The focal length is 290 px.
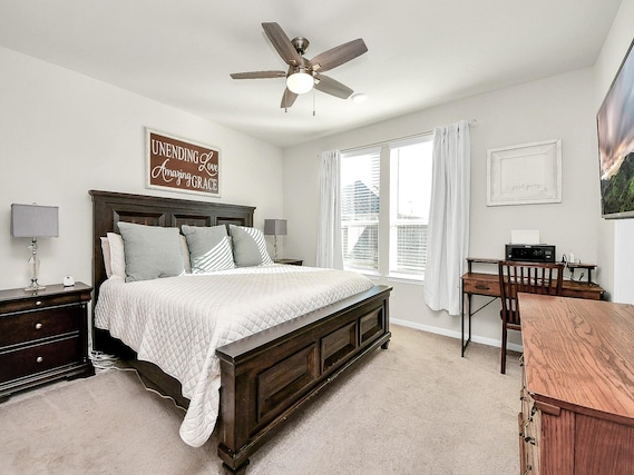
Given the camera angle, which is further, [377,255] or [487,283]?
[377,255]

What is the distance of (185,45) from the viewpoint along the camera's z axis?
2.29 metres

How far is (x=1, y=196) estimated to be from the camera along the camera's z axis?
2.26m

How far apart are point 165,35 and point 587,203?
3.92m

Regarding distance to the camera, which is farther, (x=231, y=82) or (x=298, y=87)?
(x=231, y=82)

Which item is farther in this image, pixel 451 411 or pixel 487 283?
pixel 487 283

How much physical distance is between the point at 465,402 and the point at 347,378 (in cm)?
88

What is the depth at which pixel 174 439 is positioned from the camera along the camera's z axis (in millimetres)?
1658

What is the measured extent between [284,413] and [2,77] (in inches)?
134

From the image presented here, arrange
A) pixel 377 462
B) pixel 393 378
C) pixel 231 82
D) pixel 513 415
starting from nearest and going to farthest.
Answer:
pixel 377 462 < pixel 513 415 < pixel 393 378 < pixel 231 82

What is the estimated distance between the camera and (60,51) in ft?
7.66

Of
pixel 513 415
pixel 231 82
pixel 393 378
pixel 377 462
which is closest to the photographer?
pixel 377 462

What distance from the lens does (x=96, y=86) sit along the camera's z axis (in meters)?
2.77

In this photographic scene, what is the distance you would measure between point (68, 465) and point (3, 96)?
9.18 ft

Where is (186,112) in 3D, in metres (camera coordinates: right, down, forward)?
(-1.65, -1.57, 3.55)

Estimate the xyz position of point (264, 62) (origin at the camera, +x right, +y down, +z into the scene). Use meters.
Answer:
(-0.47, -1.56, 2.55)

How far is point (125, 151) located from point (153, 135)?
1.24 feet

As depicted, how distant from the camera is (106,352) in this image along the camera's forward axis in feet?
8.83

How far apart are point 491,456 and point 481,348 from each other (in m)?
1.68

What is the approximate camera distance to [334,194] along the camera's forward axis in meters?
4.32

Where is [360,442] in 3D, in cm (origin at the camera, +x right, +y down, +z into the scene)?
(25, 120, 170)

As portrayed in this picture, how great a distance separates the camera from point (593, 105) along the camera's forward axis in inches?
106

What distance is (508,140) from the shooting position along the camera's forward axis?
3.11 meters
